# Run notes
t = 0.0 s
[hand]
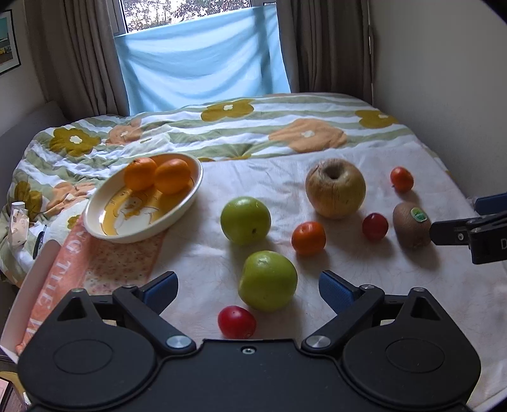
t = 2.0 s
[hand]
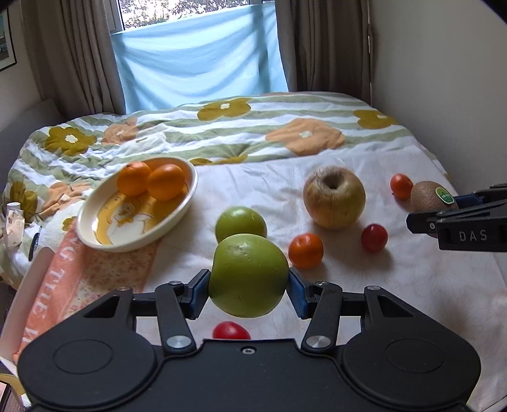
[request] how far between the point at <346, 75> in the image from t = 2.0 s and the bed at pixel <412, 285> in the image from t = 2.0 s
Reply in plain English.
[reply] Measured in 3D, the distance from the point at <346, 75> in the image from t = 2.0 s to the bed at pixel <412, 285> in the image from t = 2.0 s is 1465 millimeters.
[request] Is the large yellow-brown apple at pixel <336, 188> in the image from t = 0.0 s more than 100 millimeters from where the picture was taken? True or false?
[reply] true
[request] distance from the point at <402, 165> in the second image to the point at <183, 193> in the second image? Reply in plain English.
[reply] The straight-line distance between the point at <402, 165> in the second image and the point at <183, 193> in the second image is 369 millimeters.
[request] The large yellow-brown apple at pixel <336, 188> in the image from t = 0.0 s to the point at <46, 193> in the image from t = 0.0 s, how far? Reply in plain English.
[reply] The segment joining the large yellow-brown apple at pixel <336, 188> in the image from t = 0.0 s and the point at <46, 193> in the image from t = 0.0 s has a length of 1086 millimeters.
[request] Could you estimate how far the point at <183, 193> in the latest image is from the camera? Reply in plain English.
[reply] The z-distance from the camera to the point at <183, 193> in the latest image is 331 millimeters.
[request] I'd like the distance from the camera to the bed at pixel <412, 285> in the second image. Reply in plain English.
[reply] Looking through the camera, the bed at pixel <412, 285> in the second image is about 201 millimeters away.
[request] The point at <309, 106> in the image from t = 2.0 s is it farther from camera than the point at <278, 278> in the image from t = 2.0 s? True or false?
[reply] true
